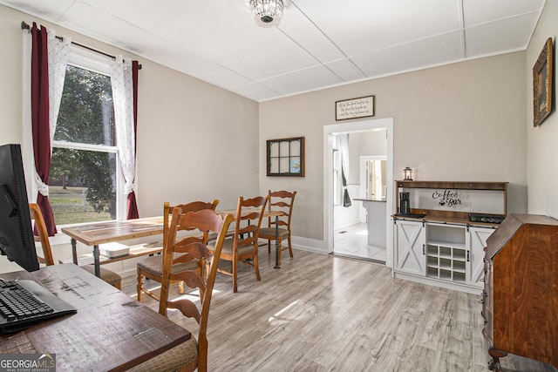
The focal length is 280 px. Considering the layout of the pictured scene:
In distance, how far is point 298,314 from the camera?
2572mm

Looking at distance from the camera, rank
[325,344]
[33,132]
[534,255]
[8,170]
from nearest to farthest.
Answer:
[8,170], [534,255], [325,344], [33,132]

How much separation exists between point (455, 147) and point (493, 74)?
928mm

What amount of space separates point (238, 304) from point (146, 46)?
3.08 metres

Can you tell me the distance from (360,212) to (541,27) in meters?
6.14

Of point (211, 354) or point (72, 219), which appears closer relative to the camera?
point (211, 354)

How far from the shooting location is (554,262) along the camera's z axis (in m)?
1.68

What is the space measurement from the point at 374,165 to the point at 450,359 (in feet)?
21.0

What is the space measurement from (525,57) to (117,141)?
4.81m

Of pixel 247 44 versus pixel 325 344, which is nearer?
pixel 325 344

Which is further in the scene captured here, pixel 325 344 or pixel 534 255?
pixel 325 344

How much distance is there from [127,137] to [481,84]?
4.31 m

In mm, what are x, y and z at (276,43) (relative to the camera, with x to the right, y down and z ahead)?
(-25, -1624, 3137)

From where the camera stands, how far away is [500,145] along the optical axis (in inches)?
128

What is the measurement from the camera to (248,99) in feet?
17.0

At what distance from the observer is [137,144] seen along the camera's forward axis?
342cm

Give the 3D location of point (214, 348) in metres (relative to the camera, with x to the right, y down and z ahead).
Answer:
(-0.48, 1.20, 2.05)

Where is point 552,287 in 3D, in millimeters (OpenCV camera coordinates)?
(1666, 616, 1684)

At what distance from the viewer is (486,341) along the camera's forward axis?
214 centimetres

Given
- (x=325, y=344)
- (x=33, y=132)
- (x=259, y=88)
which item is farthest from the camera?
(x=259, y=88)

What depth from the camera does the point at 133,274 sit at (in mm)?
3385

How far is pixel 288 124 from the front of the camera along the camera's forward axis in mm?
5059

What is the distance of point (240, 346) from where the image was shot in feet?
6.82
